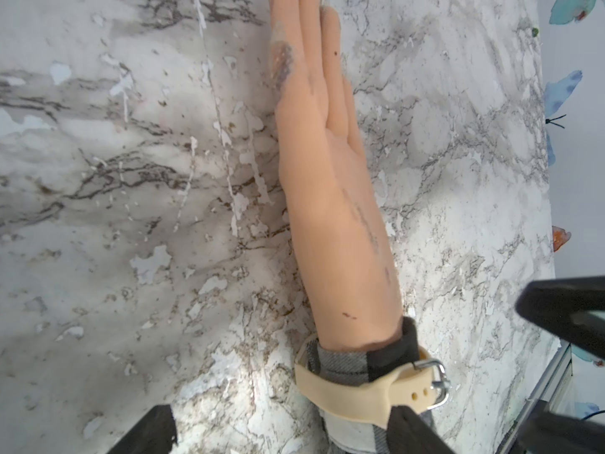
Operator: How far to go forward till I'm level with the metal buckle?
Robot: 31 mm
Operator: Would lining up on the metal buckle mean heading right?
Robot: Yes
